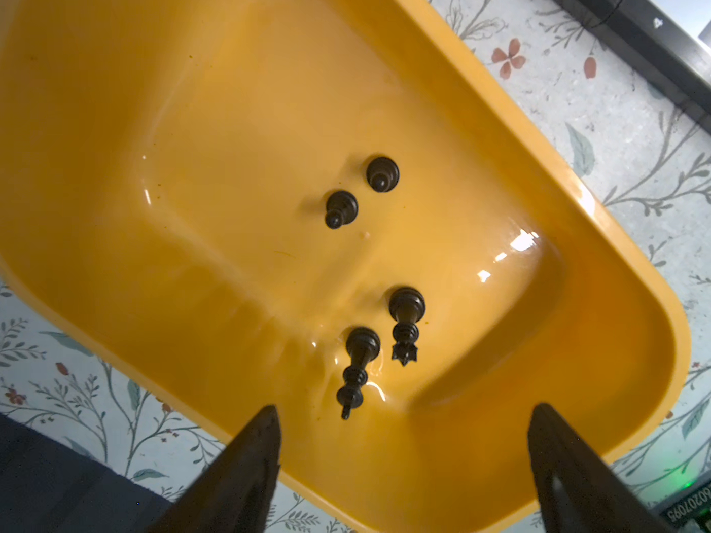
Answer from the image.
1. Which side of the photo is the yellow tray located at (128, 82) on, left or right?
left
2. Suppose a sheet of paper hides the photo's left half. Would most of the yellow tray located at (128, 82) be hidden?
yes
